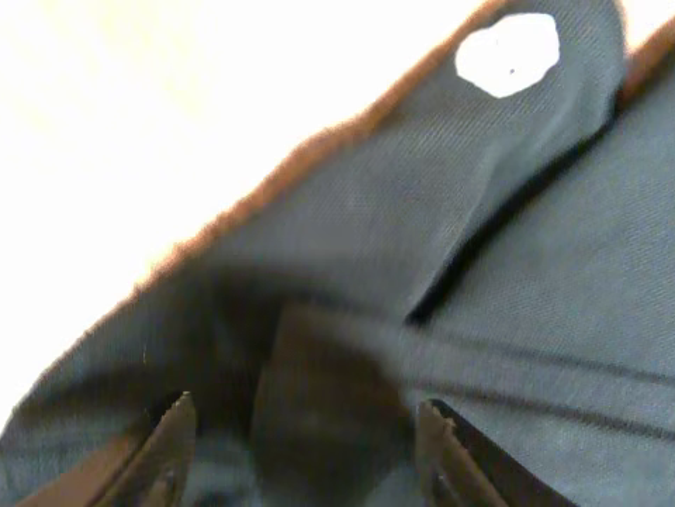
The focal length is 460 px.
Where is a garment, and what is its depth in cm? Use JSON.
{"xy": [497, 268], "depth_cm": 11.3}
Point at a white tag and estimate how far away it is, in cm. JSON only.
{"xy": [506, 57], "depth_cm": 10.0}
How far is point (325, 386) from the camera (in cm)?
10.7
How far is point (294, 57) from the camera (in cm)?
10.7
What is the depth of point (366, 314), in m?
0.110
